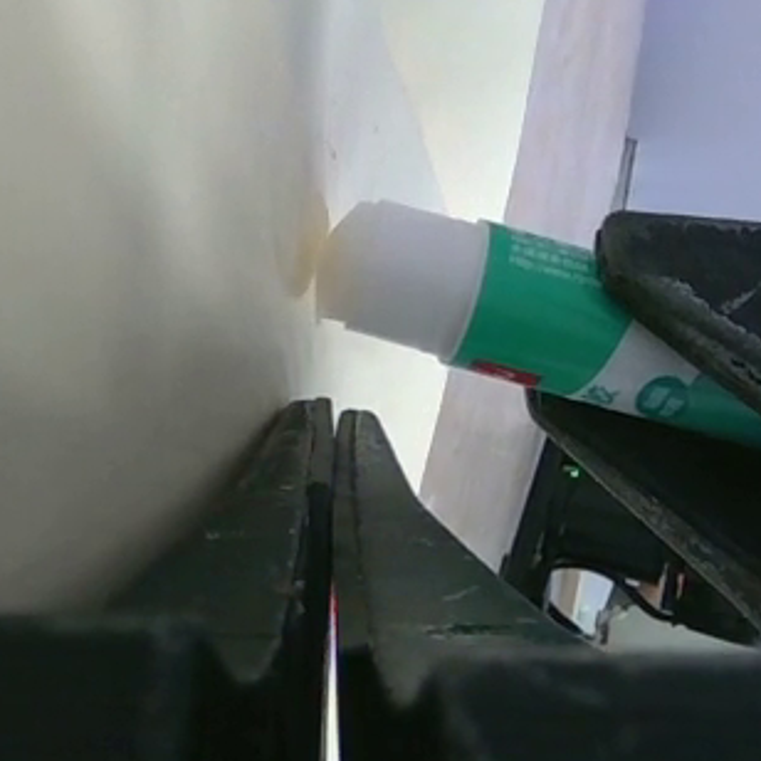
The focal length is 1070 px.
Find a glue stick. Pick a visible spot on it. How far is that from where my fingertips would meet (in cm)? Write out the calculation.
Where the fingertips would meet: pixel (326, 438), depth: about 14.9 cm
Glue stick: pixel (480, 292), depth: about 12.7 cm
Forward = object depth - fingertip depth = 12.7 - 14.9 = -2.2 cm
Right of the fingertips: about 1.8 cm
Down from the fingertips: about -2.0 cm
Distance = sqrt(forward^2 + right^2 + down^2) = sqrt((-2.2)^2 + 1.8^2 + (-2.0)^2) = 3.5 cm
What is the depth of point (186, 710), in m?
0.033
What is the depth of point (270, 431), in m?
0.138
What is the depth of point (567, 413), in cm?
14.1
